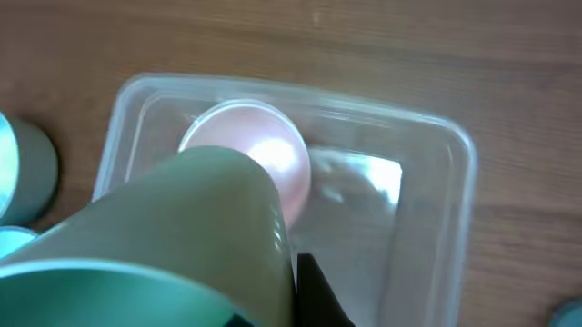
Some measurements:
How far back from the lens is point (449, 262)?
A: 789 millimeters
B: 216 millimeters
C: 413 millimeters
B
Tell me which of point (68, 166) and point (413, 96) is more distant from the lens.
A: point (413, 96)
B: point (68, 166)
B
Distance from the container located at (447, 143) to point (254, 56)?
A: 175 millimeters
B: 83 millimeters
A
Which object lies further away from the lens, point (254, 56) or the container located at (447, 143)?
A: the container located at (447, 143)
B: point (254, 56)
B
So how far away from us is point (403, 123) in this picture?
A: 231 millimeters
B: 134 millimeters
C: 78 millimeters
A
